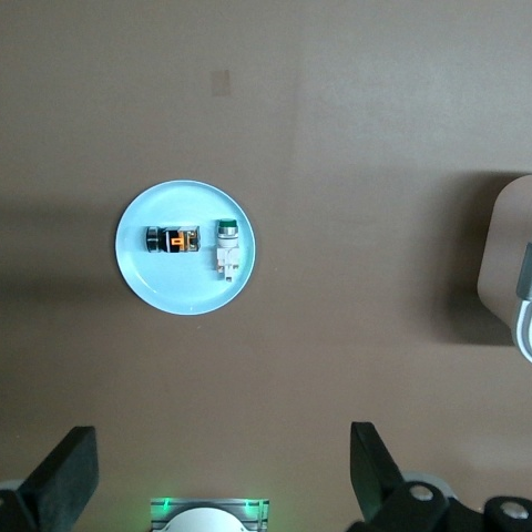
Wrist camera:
1. Does a 100 mm opening suffice to grasp the blue plate near 180,283 across its width?
no
2. What's the distance to the blue plate near 180,283 from the camera position?
It's 603 mm away.
3. what depth is the component near 226,241 at
Close to 561 mm.
